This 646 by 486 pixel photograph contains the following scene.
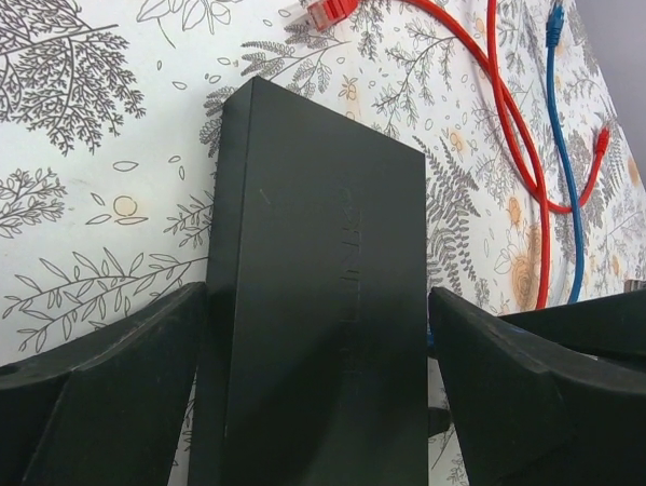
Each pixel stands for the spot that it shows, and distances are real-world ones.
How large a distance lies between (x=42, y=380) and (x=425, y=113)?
247 mm

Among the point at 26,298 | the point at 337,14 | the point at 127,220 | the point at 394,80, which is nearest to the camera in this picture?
the point at 26,298

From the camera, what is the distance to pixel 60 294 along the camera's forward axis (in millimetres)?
127

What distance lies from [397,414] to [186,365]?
8.9 cm

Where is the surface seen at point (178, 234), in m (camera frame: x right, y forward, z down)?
(-0.052, 0.153, -0.003)

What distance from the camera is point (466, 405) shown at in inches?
4.39

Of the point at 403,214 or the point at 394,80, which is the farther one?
the point at 394,80

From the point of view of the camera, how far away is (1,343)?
11.7cm

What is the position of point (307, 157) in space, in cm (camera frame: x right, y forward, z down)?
(-0.6, 15.9, -3.2)

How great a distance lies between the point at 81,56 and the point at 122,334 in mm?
101

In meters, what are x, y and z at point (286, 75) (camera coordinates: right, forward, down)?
(-0.017, 0.196, -0.078)

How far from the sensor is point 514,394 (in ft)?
0.276

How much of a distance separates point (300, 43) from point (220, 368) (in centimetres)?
15.5

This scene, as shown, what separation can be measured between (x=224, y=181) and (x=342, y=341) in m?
0.073

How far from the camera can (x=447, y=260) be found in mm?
256

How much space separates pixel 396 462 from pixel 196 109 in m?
0.159

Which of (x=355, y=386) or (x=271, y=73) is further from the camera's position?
(x=271, y=73)

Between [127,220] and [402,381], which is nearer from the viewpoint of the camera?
[127,220]

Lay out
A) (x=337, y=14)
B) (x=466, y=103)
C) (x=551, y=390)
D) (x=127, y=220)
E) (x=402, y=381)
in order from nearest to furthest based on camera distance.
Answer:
(x=551, y=390)
(x=127, y=220)
(x=402, y=381)
(x=337, y=14)
(x=466, y=103)

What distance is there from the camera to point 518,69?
0.362m

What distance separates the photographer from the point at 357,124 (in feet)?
0.590

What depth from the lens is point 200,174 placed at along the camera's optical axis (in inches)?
6.36

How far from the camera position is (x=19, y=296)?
0.396 feet
